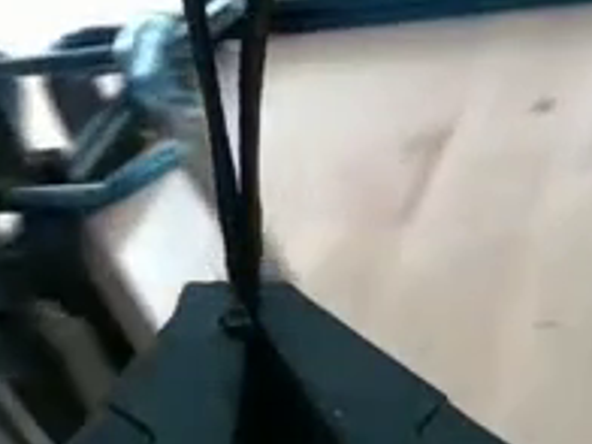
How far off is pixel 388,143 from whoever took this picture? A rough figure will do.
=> 39 centimetres
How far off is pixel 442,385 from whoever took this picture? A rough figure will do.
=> 29 centimetres
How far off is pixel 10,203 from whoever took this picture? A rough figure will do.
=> 14 centimetres
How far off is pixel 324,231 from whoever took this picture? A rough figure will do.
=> 36 centimetres
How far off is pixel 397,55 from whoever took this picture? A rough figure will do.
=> 44 centimetres
